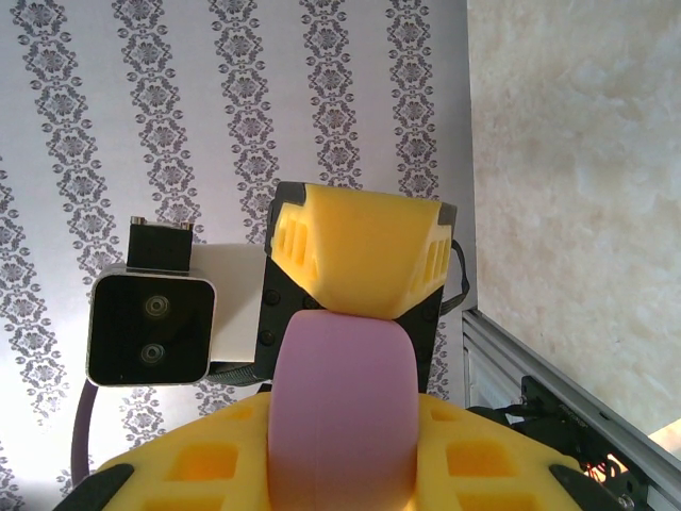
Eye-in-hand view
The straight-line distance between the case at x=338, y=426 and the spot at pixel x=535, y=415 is 55 cm.
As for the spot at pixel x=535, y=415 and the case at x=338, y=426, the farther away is the spot at pixel x=535, y=415.
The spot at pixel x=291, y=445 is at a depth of 7 cm.
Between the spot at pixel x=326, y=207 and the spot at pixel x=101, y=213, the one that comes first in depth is the spot at pixel x=326, y=207.
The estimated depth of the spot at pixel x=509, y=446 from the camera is 7 cm.
